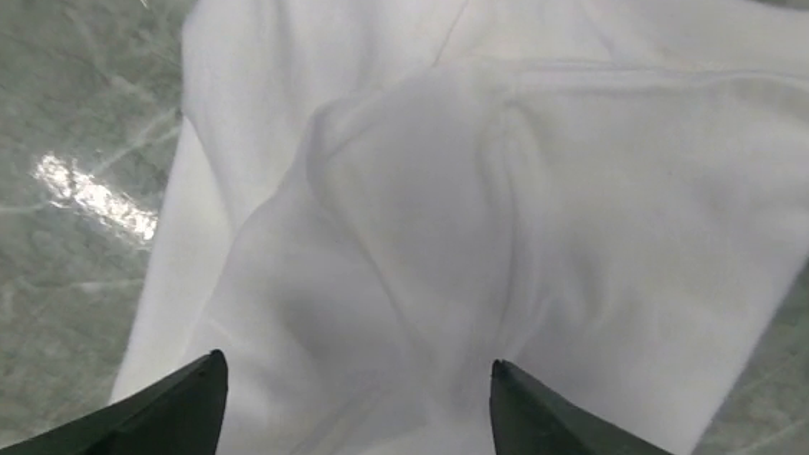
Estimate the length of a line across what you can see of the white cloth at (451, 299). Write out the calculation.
Physical size ≈ 23.1 cm
Opposite edges: (142, 299), (779, 299)
Apparent size = 779 − 142 = 637 px
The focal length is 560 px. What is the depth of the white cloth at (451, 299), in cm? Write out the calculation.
Distance from the camera = focal length × physical size / apparent size = 560 × 23.1 / 637 = 20.3 cm
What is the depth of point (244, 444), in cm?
21.5
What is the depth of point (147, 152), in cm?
17.7
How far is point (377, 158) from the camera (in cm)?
18.2
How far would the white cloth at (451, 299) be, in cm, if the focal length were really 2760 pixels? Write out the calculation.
Distance from the camera = focal length × physical size / apparent size = 2760 × 23.1 / 637 = 100.1 cm
